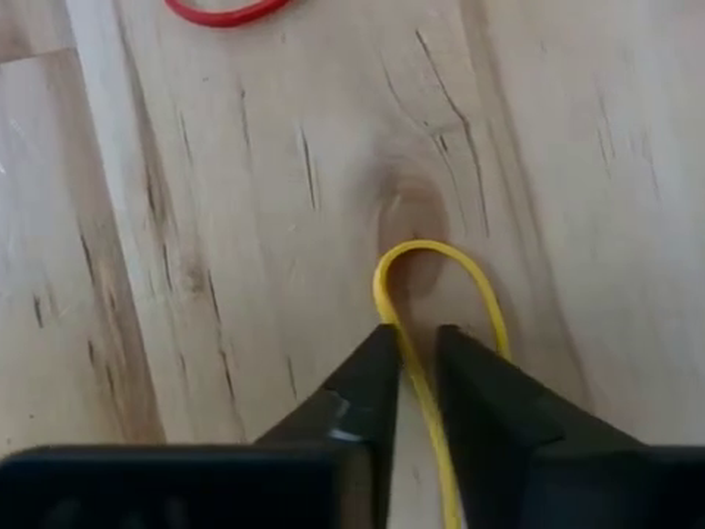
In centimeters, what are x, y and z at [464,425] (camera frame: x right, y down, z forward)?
(2.0, 2.8, 8.1)

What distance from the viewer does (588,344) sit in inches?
3.64

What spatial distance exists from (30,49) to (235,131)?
41mm

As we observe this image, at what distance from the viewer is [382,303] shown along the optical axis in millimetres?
93

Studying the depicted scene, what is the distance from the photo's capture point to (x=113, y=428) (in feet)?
0.29

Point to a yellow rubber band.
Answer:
(426, 316)

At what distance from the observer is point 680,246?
9.2 centimetres

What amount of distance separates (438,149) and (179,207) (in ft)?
0.17

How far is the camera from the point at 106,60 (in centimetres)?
9.3

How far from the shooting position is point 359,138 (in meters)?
0.09

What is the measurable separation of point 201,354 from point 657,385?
8.9cm

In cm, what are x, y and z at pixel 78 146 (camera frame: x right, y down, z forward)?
(-5.2, -2.2, 9.3)

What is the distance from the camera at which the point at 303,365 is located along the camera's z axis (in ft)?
0.29

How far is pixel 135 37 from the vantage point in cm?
9.2

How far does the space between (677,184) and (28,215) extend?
127 millimetres
